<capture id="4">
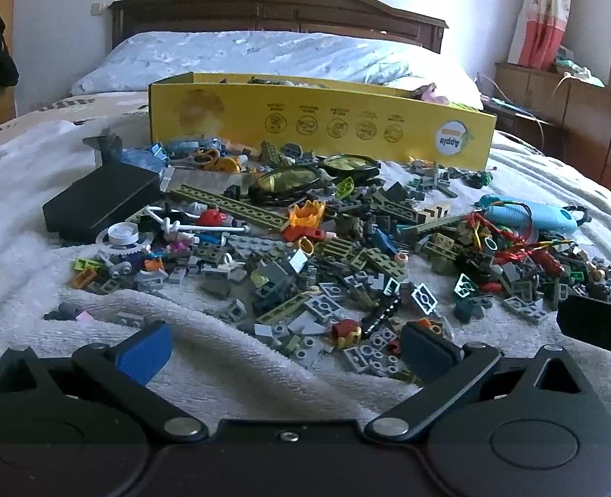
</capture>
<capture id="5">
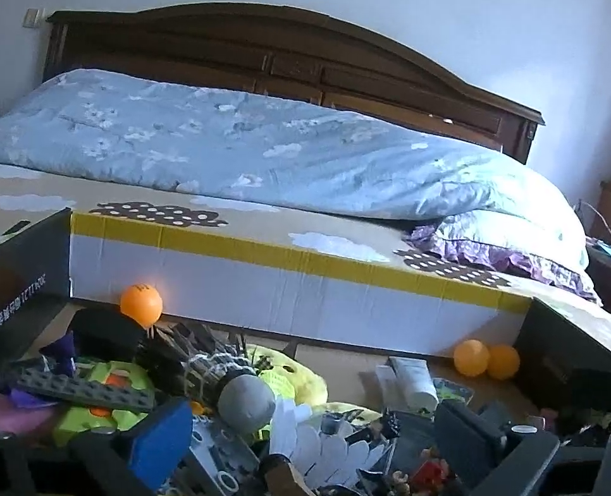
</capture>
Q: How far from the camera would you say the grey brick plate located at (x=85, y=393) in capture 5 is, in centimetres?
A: Approximately 18.3cm.
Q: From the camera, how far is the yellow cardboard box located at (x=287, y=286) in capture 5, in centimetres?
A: Estimated at 44.8cm.
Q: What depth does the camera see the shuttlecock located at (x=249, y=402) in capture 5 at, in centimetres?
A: About 19.2cm from the camera.
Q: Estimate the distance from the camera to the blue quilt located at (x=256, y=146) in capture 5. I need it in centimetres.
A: I'd estimate 130.6cm.
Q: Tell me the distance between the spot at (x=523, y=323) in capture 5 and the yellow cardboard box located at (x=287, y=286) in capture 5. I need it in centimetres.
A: The distance is about 26.7cm.
